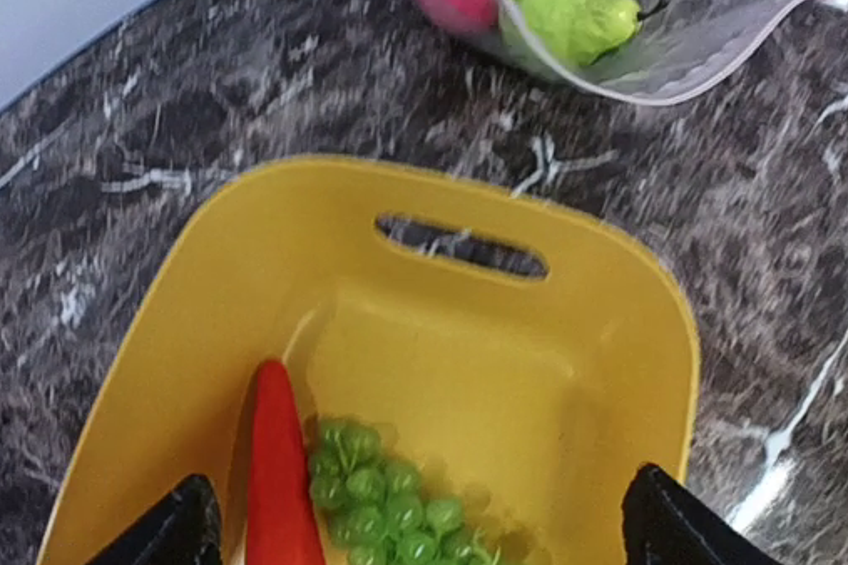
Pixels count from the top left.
If a push sent the lumpy green fruit at pixel [571, 7] sliding toward the smooth red-orange carrot at pixel [285, 557], which direction would it head from the camera's viewpoint, right or left? Answer in JSON.
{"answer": "left"}
If you numbered the lumpy green fruit at pixel [571, 7] and the smooth red-orange carrot at pixel [285, 557] from right to left, which would get number 1: the lumpy green fruit at pixel [571, 7] or the smooth red-orange carrot at pixel [285, 557]? Answer in JSON.
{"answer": "the lumpy green fruit"}
